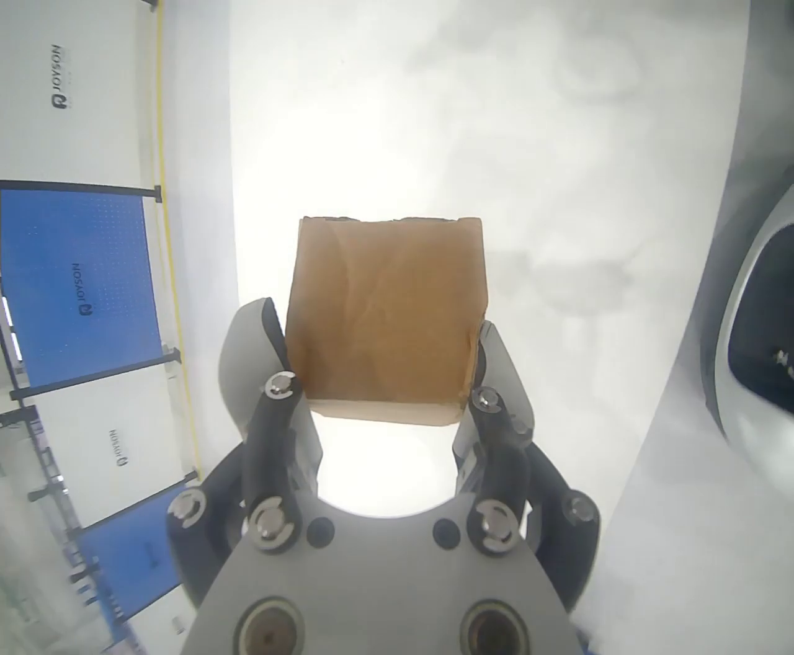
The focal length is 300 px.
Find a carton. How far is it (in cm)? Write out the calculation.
Pixel: (388, 323)
Edge pixels: (286, 321), (482, 322)
Size in the image = √((482 - 286)² + (322 - 321)²) = 196 px
Actual size ≈ 8.0 cm
Distance from the camera = focal length × actual size / size in the image = 300 × 8.0 / 196 = 12.2 cm
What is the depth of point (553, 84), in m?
0.209
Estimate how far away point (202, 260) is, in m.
2.256
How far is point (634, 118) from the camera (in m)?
0.186
